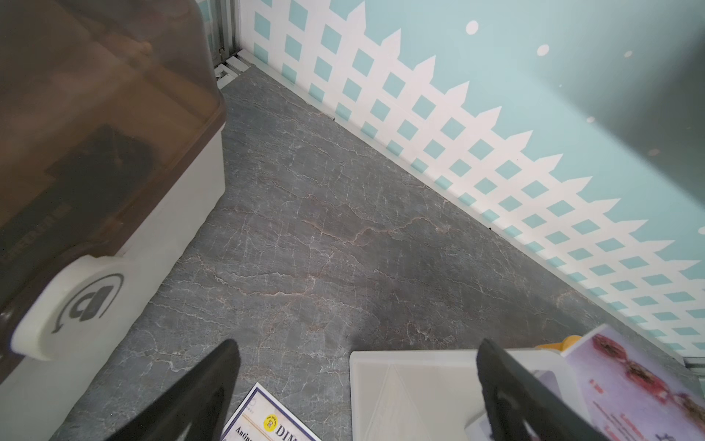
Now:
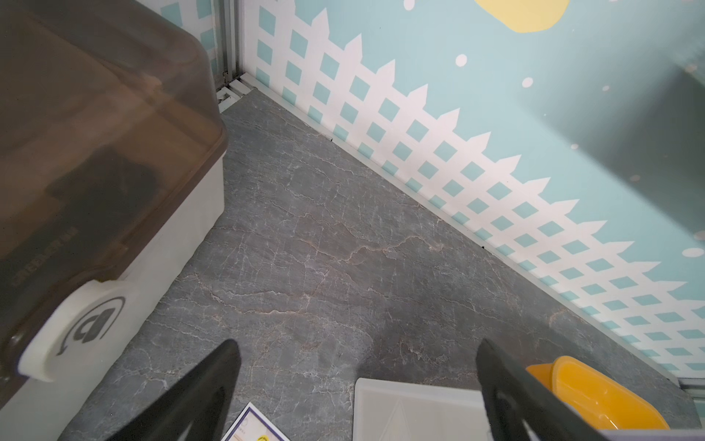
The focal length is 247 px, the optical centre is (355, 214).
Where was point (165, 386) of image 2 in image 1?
[172, 367]
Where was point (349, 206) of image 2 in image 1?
[354, 187]
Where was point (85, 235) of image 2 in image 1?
[75, 206]
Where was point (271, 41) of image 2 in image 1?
[269, 13]
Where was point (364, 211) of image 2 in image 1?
[368, 192]
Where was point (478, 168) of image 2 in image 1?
[487, 146]
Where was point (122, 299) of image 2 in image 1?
[120, 276]
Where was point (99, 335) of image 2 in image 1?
[98, 314]
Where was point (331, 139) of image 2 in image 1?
[333, 118]
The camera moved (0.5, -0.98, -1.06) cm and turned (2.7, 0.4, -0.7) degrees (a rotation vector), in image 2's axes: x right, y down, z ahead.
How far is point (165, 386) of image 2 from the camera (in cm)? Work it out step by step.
In image 1: (172, 367)
Lens distortion: small, but non-square pixels can throw off triangulation
Depth by eye ≈ 23.9 cm
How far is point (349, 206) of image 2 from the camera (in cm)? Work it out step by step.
In image 1: (354, 187)
Lens distortion: small
Without the rotation = (354, 187) rotated by (-2.7, -0.4, 0.7) degrees = (353, 199)
Parallax in y = 199 - 206 = -7 px, too small to triangulate
Depth by eye ≈ 41.4 cm
